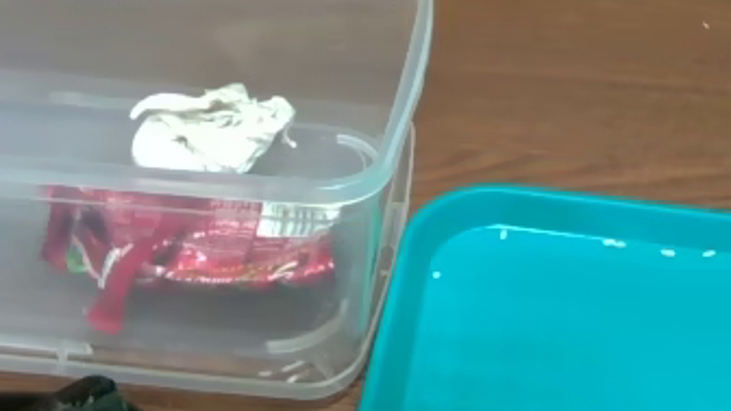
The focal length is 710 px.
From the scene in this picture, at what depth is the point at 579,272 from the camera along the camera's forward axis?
32.1 cm

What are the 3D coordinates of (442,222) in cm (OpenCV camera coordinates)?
(3.8, 0.8, 33.6)

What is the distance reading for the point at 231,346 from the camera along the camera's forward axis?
0.288 metres

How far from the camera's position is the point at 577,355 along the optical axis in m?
0.287

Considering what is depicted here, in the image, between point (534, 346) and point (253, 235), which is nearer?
point (253, 235)

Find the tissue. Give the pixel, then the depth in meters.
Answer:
(216, 127), 0.341 meters

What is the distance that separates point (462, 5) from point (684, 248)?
291 mm

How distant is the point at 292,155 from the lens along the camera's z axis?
39.3 centimetres

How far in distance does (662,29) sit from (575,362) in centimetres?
33.7

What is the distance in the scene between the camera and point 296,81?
397mm

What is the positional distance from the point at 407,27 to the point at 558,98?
138 mm

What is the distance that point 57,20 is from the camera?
0.397 metres

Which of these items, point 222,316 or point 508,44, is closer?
point 222,316

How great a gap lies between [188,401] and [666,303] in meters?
0.204

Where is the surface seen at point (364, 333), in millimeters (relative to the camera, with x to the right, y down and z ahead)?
(1, 50, 285)

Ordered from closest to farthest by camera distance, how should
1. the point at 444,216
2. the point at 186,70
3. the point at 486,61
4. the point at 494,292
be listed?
the point at 494,292
the point at 444,216
the point at 186,70
the point at 486,61

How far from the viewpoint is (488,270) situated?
325 mm

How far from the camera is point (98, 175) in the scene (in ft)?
0.723

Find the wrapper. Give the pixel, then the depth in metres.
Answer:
[186, 251], 0.251 metres
